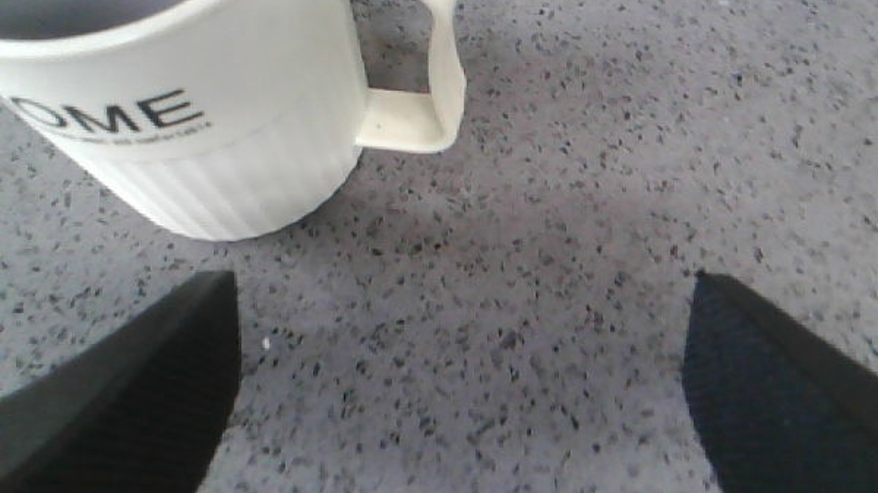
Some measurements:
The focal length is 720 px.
cup (x, y) ... (192, 95)
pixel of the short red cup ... Not in view
